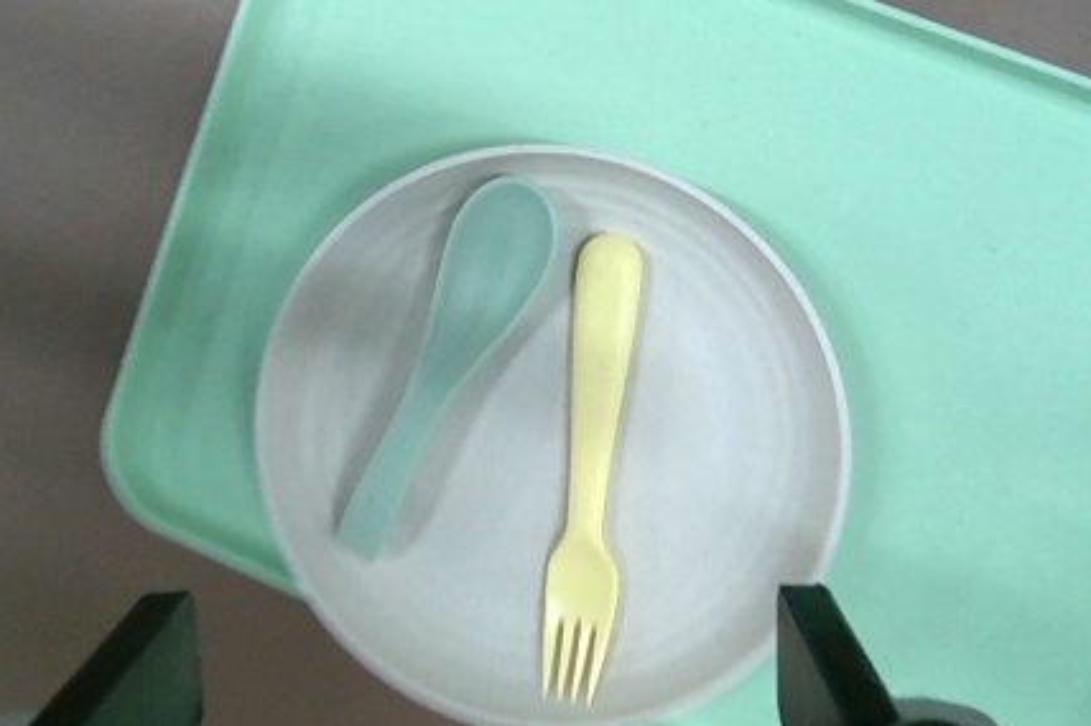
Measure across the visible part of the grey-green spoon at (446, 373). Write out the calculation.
Physical span: about 15.0 cm
Edge pixels: (367, 558), (529, 181)
Apparent span = sqrt((529 - 367)^2 + (558 - 181)^2) = 410 px
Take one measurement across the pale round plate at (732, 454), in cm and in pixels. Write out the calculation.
Physical span: about 19.9 cm
Edge pixels: (387, 678), (710, 201)
Apparent span = sqrt((710 - 387)^2 + (678 - 201)^2) = 576 px
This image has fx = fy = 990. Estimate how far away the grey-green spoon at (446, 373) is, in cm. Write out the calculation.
Distance = focal length * physical span / apparent span = 990 * 15.0 / 410 = 36.2 cm
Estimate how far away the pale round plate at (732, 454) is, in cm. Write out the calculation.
Distance = focal length * physical span / apparent span = 990 * 19.9 / 576 = 34.2 cm
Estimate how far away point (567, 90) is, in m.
0.338
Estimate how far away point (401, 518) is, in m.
0.355
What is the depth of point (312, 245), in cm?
35.5
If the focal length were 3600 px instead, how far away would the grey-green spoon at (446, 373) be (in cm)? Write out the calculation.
Distance = focal length * physical span / apparent span = 3600 * 15.0 / 410 = 131.7 cm
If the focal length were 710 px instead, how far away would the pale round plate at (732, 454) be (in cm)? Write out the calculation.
Distance = focal length * physical span / apparent span = 710 * 19.9 / 576 = 24.5 cm
